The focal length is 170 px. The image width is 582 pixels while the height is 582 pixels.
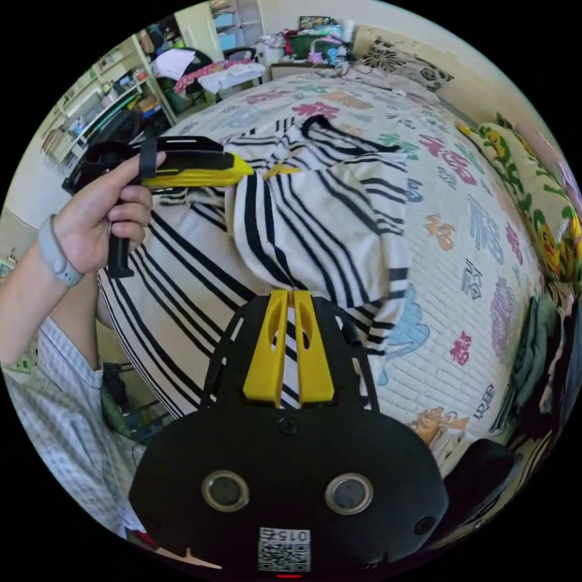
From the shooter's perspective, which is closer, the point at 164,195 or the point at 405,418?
the point at 405,418

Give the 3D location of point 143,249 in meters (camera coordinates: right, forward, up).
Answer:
(-0.250, 0.217, 0.077)

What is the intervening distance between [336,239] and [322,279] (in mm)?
53

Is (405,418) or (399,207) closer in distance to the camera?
(405,418)

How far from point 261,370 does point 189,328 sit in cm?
16.3

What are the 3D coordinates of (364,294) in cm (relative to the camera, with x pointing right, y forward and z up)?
(7.8, 17.4, 0.1)

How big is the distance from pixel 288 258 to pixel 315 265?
0.098 feet

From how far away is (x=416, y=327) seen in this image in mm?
167

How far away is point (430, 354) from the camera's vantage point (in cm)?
15.9

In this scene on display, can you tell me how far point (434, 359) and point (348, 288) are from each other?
0.479 ft

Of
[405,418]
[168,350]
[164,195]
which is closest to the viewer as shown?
[405,418]

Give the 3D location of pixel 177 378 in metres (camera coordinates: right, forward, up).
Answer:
(-0.146, 0.174, -0.106)

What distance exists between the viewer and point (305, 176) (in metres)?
0.213

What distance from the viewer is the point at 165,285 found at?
19.9 centimetres

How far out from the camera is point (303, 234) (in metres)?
0.193

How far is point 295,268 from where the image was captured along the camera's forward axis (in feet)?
0.584

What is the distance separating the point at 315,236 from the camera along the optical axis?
192 millimetres

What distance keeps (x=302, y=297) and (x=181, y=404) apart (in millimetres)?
215

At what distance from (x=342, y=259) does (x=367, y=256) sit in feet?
0.099

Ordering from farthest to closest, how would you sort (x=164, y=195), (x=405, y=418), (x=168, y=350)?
1. (x=164, y=195)
2. (x=168, y=350)
3. (x=405, y=418)

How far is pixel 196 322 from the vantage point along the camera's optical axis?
0.608 feet

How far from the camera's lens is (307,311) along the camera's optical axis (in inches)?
3.87

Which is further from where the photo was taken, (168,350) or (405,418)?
(168,350)
